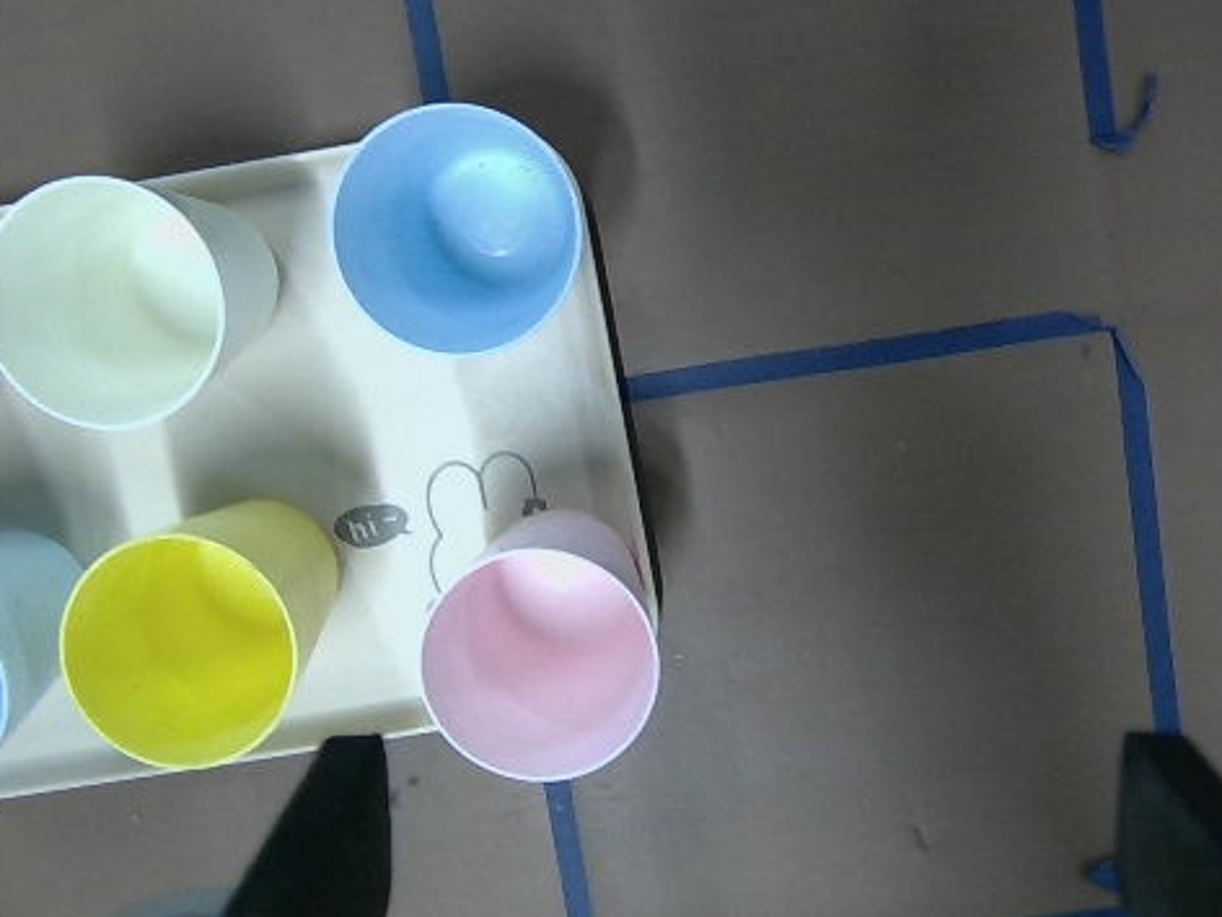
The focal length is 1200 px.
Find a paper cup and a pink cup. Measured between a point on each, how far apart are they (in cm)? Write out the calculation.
Paper cup: pixel (190, 630), depth ~ 42.6 cm
Pink cup: pixel (542, 651), depth ~ 45.1 cm
Gap across the image ~ 12.3 cm
Depth gap = 45.1 - 42.6 = 2.5 cm
Straight-line distance = sqrt(gap across the image**2 + depth gap**2) = sqrt(12.3**2 + 2.5**2) = 12.6 cm
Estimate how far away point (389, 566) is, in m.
0.461
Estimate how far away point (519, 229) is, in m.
0.441
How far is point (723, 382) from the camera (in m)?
0.452
